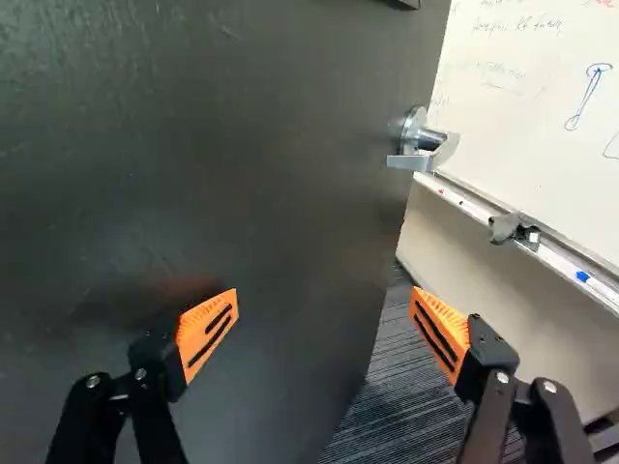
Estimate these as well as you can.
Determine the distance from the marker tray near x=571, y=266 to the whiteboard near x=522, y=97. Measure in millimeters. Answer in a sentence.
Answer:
Taking depth into account, the marker tray near x=571, y=266 and the whiteboard near x=522, y=97 are 494 millimeters apart.
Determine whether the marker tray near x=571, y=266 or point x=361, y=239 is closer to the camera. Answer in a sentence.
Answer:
Of point x=361, y=239 and the marker tray near x=571, y=266, the one nearer the lens is point x=361, y=239.
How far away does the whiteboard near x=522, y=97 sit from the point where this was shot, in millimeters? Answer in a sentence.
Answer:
Seen from the camera, the whiteboard near x=522, y=97 lies at a depth of 651 millimeters.
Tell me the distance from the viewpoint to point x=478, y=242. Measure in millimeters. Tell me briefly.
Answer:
The distance from the camera to point x=478, y=242 is 1030 millimeters.
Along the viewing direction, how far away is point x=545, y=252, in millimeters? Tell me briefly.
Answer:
Point x=545, y=252 sits 641 millimeters from the camera.
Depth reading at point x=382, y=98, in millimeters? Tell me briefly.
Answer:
Point x=382, y=98 sits 266 millimeters from the camera.
